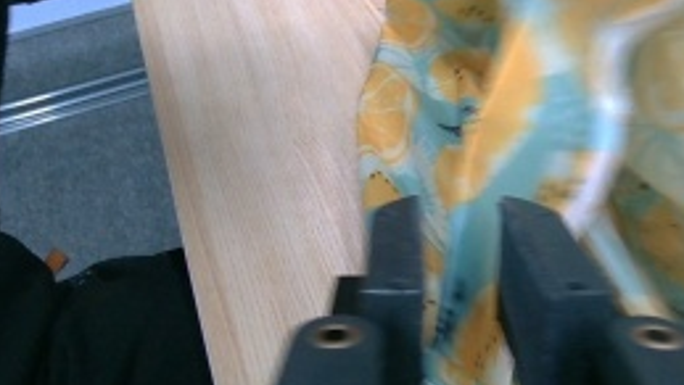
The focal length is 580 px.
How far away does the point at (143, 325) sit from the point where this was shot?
26.9 cm
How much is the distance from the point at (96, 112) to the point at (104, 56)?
17.5 cm
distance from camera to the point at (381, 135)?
22.2 cm
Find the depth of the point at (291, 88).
26.3 cm
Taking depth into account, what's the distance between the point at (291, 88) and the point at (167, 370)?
13.4 cm
